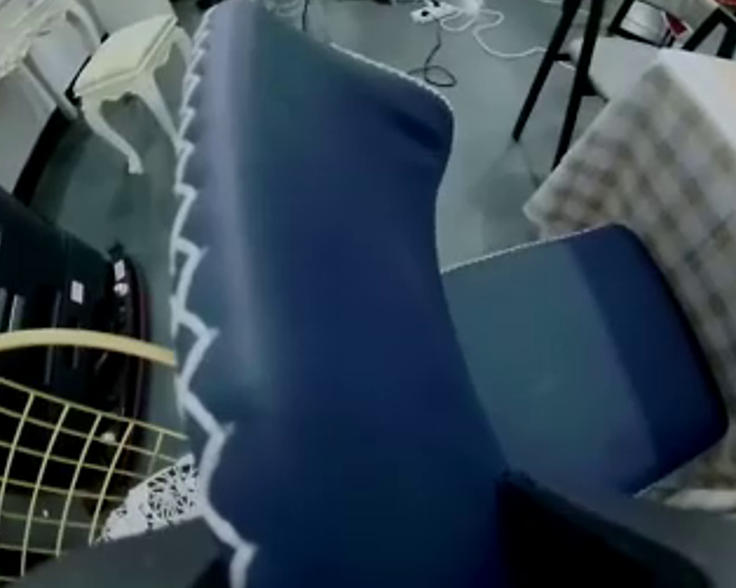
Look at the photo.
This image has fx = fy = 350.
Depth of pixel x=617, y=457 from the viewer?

The depth is 347 mm.

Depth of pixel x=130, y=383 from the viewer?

The depth is 832 mm.

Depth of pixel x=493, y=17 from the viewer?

The depth is 1521 mm.

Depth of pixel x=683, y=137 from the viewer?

The depth is 334 mm.

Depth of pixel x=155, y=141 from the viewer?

The depth is 1297 mm.

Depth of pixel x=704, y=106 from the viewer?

The depth is 289 mm.

